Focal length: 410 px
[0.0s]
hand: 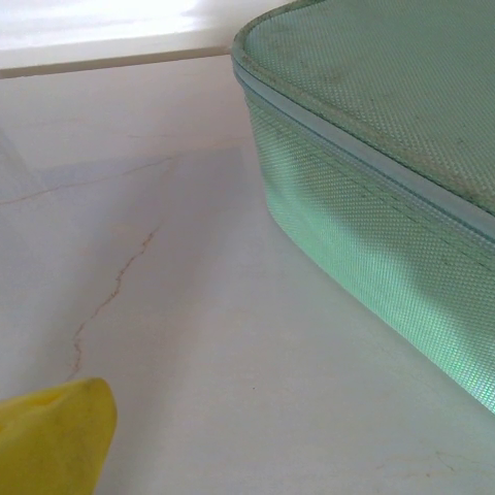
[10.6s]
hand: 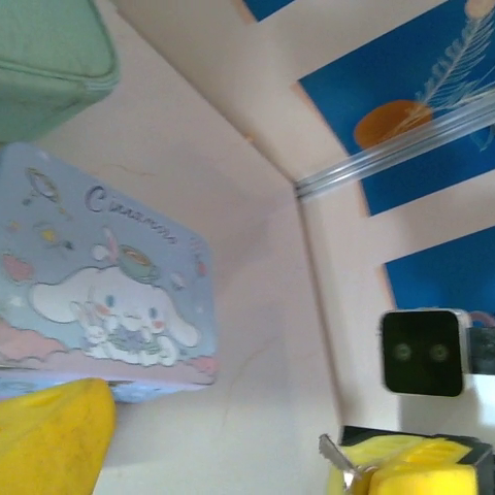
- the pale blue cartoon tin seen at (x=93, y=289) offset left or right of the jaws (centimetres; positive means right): -13
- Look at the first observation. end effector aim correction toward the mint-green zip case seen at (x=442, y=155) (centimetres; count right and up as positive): [4, 5]
